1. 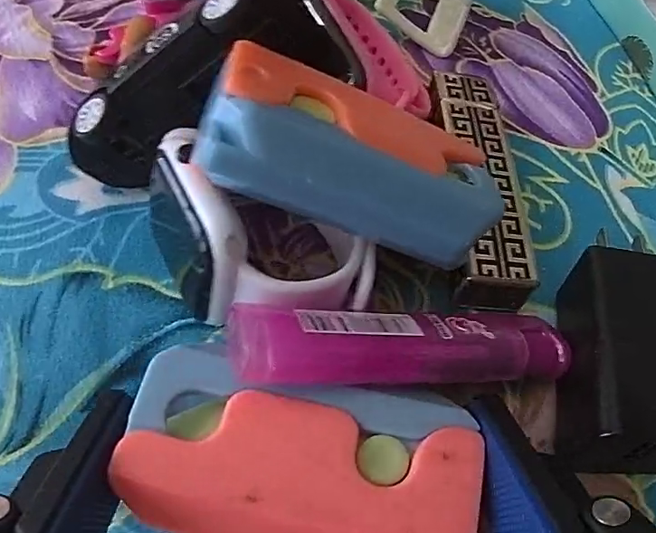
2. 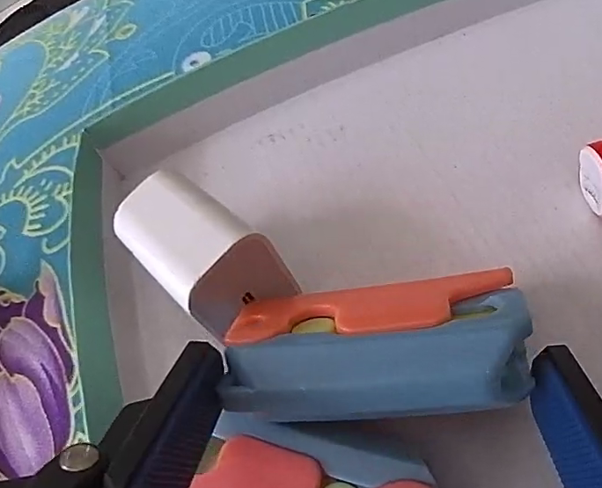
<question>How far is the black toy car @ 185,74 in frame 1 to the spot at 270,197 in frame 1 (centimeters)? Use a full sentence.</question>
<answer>As the crow flies, the black toy car @ 185,74 in frame 1 to the spot at 270,197 in frame 1 is 4.6cm.</answer>
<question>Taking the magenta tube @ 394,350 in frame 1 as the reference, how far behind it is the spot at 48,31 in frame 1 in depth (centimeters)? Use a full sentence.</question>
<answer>The camera's distance to the spot at 48,31 in frame 1 is greater than its distance to the magenta tube @ 394,350 in frame 1 by 7.7cm.</answer>
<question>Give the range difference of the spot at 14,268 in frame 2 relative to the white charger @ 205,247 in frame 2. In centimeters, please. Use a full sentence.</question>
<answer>The depth gap between the white charger @ 205,247 in frame 2 and the farther spot at 14,268 in frame 2 is 8.4cm.</answer>
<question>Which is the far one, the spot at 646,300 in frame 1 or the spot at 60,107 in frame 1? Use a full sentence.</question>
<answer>Measured from the camera, the farther of the spot at 646,300 in frame 1 and the spot at 60,107 in frame 1 is the spot at 60,107 in frame 1.</answer>
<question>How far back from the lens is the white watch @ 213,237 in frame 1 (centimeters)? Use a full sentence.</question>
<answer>The white watch @ 213,237 in frame 1 is at a depth of 10.9cm.</answer>
